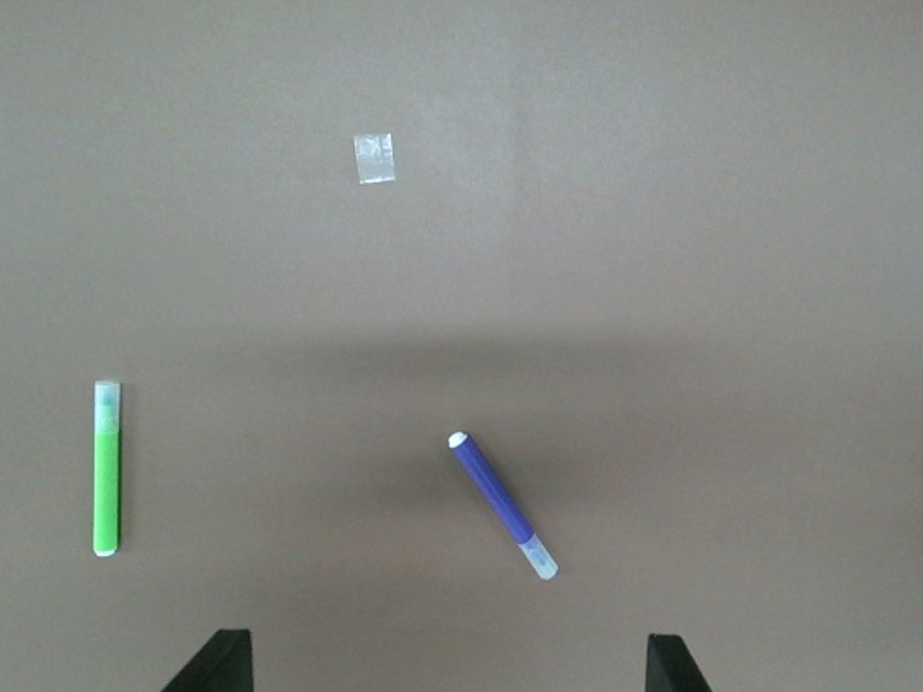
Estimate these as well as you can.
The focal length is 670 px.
If the arm picks up objects in order from the right of the image to the left, which does it grab first, the green pen at [107, 389] or the purple pen at [460, 441]?
Answer: The purple pen.
If the image were rotated by 180 degrees, would the purple pen at [460, 441] lie to the left or right of the green pen at [107, 389]?
Answer: Left.
